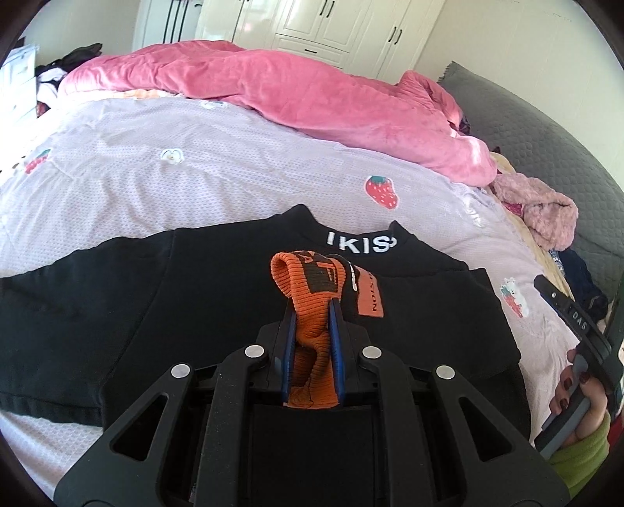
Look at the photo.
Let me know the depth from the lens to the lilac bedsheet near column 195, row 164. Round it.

27 cm

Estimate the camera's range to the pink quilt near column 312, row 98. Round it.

40 cm

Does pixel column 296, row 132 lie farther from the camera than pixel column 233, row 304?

yes

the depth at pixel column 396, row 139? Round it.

42 cm

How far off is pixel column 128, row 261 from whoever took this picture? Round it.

15 cm

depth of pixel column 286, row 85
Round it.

40 cm

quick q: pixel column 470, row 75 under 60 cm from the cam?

no

